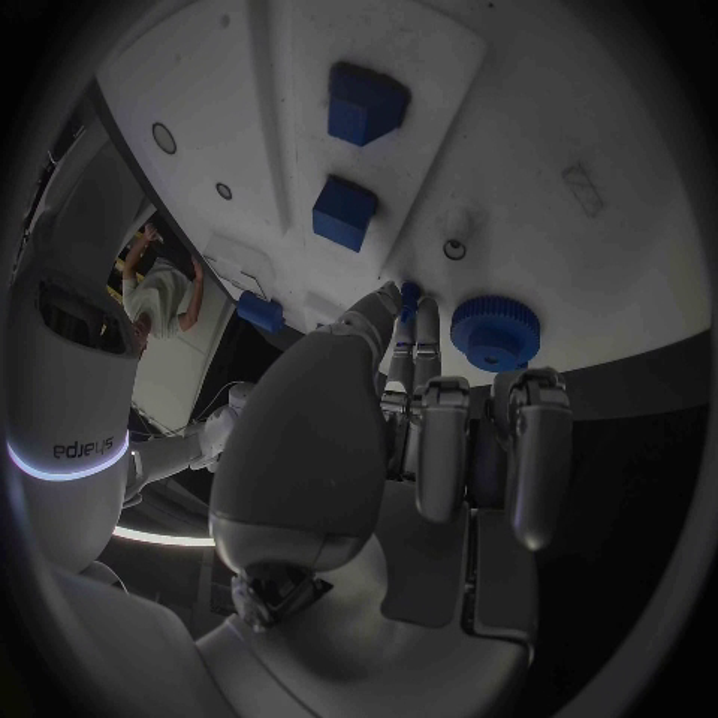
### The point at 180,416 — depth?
1106 millimetres

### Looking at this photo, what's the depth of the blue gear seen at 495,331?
104 millimetres

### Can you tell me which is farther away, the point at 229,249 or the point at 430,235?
The point at 229,249

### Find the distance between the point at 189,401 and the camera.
1142 millimetres

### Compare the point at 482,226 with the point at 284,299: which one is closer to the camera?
The point at 482,226

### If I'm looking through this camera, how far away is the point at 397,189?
66 millimetres

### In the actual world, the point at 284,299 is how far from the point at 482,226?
214 millimetres

